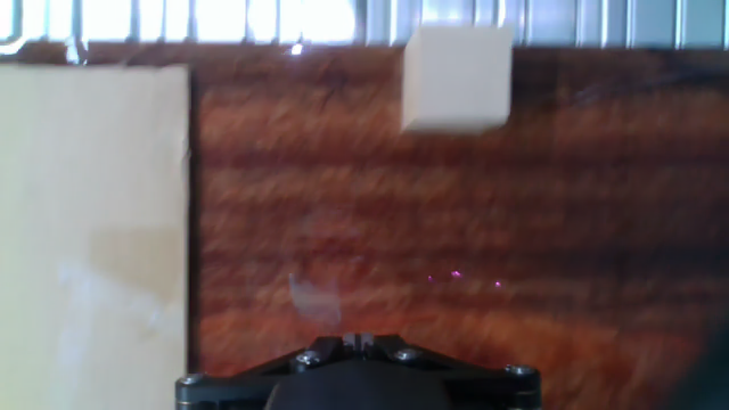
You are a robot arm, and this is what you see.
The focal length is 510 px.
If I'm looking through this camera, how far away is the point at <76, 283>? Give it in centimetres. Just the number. 35.4
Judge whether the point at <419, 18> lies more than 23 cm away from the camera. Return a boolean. true
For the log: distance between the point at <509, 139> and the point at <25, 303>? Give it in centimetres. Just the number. 35.9
